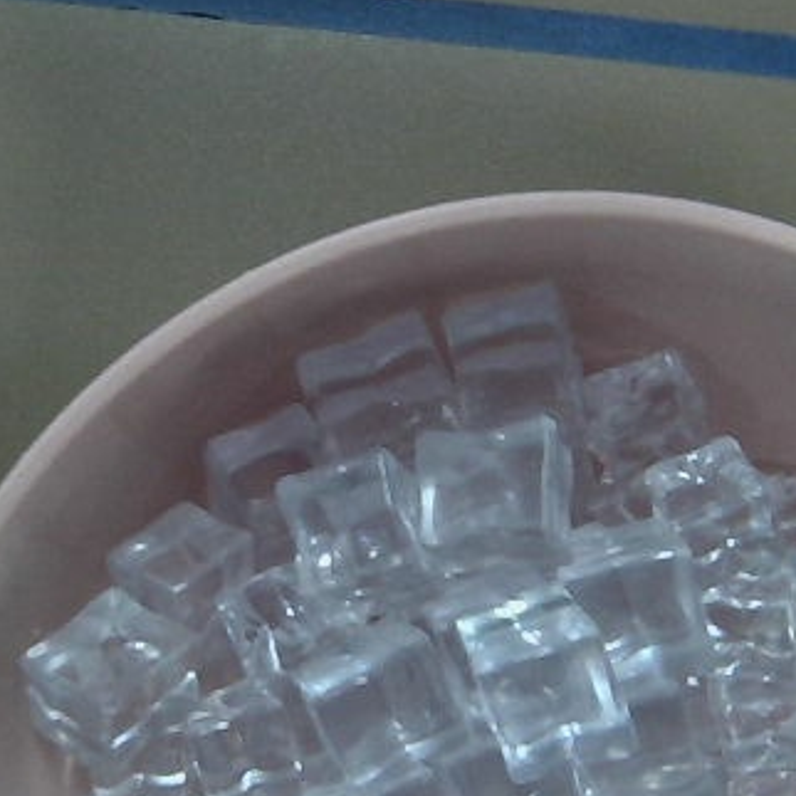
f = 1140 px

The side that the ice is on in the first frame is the left.
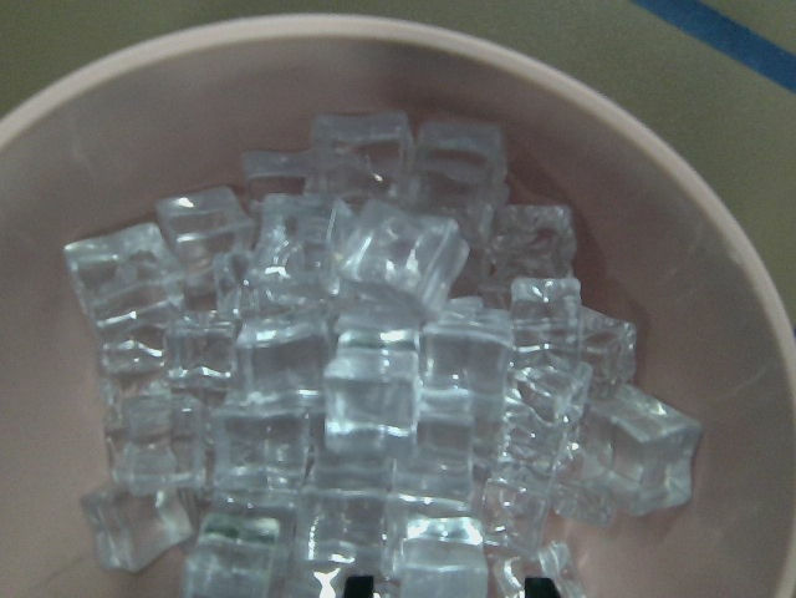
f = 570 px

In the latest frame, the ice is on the left.
